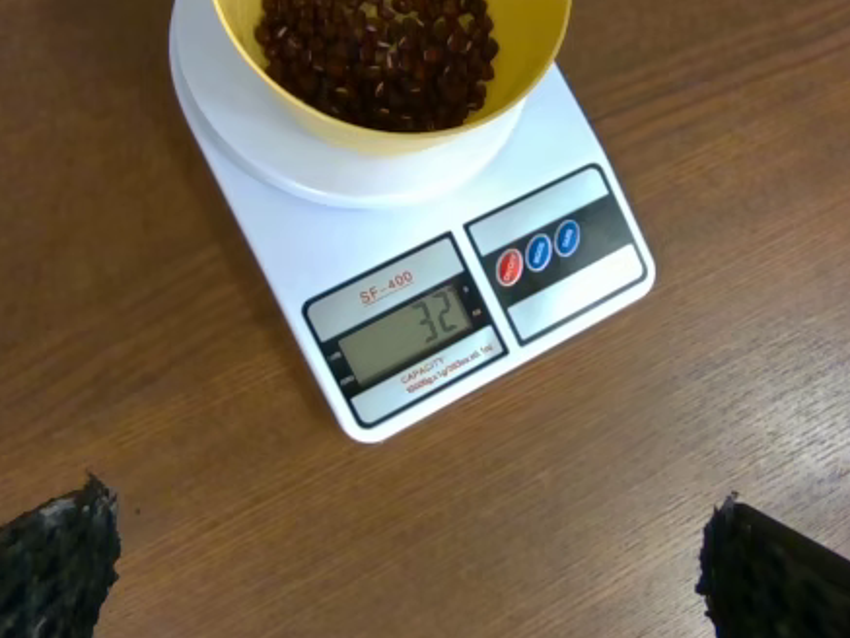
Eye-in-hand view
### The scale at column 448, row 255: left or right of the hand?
right

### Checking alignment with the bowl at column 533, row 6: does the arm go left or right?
right

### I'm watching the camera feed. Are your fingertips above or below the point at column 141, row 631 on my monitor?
above

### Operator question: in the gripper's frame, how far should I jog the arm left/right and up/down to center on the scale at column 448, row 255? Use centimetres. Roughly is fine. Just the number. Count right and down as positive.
(1, 2)

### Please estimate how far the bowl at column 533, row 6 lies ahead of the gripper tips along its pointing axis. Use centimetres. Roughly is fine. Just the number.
18

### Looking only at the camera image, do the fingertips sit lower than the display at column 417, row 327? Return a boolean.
true

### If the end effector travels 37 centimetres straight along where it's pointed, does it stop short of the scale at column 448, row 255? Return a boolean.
false

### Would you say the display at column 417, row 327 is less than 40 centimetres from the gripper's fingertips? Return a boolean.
true

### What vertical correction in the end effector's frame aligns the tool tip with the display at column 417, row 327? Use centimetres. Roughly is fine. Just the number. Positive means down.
5

